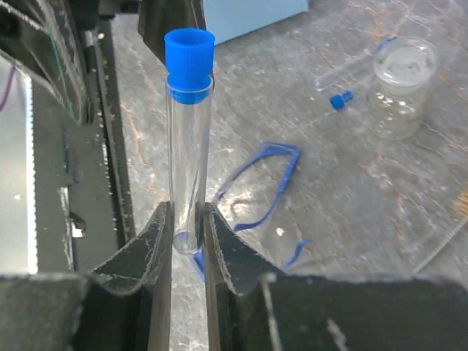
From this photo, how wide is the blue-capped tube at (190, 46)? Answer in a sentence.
I'd say 1 cm.
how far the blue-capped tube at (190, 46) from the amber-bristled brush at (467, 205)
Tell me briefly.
Estimated: 27 cm.
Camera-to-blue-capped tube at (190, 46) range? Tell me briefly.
8 cm, roughly.
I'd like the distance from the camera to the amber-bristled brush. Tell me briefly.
Approximately 26 cm.
